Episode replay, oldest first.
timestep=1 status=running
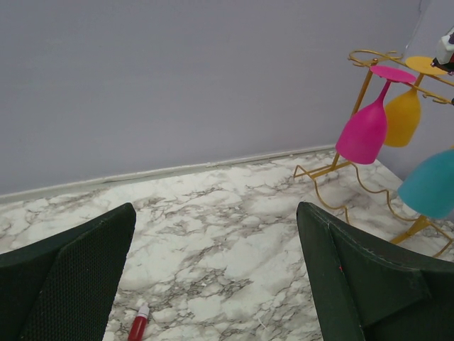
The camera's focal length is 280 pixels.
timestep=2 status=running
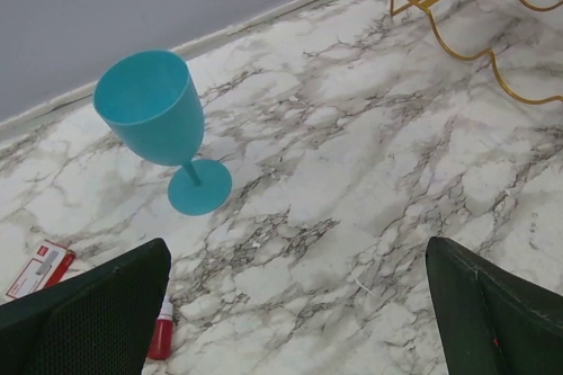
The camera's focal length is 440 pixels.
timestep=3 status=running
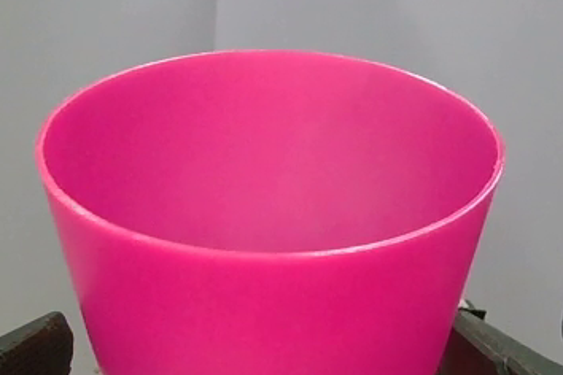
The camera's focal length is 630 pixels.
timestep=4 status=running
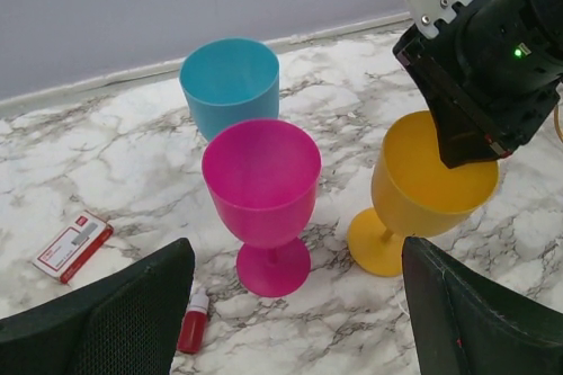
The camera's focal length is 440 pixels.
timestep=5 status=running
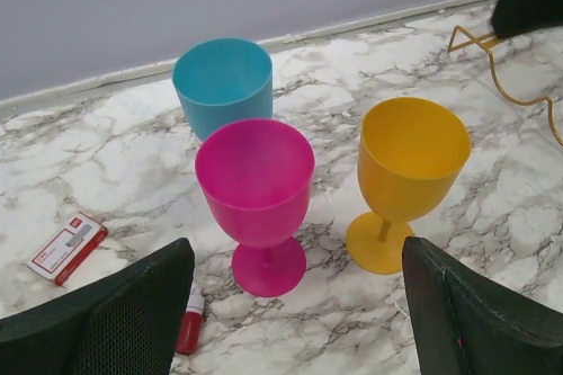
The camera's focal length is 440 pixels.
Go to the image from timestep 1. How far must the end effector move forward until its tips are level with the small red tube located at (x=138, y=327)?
Roughly 1.0 centimeters ahead of the tips.
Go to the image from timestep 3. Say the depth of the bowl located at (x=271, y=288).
It's 8.8 centimeters away.
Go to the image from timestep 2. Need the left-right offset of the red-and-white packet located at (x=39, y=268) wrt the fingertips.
28.1 centimeters to the left, more or less.
